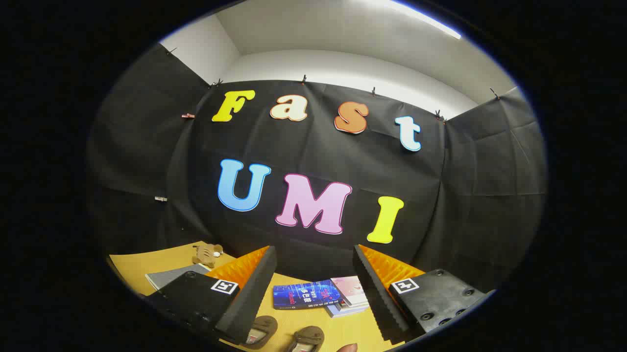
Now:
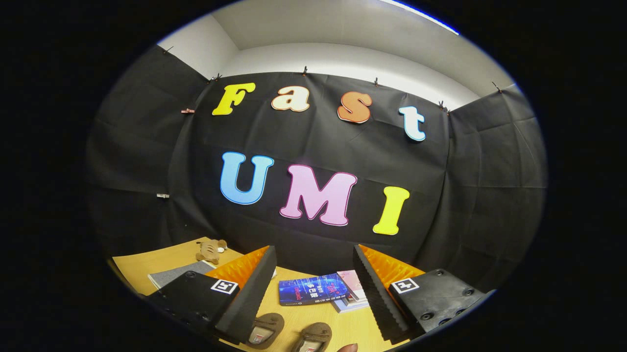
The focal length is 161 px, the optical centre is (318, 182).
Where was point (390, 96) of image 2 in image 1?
[387, 106]
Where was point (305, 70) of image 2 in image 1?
[304, 79]
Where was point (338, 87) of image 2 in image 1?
[336, 96]
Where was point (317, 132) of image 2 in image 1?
[313, 141]
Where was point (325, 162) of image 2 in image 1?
[320, 171]
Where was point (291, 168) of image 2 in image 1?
[287, 177]
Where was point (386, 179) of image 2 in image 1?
[380, 189]
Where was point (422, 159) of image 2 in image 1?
[417, 168]
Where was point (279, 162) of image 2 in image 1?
[276, 170]
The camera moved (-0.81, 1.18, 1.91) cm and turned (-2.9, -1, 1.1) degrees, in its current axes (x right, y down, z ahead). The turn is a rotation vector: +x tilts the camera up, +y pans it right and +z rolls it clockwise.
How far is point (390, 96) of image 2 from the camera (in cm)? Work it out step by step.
Match in image 1: (387, 106)
Lens distortion: too large to triangulate
Depth by eye ≈ 83.4 cm
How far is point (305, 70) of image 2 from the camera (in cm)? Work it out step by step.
Match in image 1: (304, 79)
Lens distortion: too large to triangulate
Depth by eye ≈ 87.9 cm
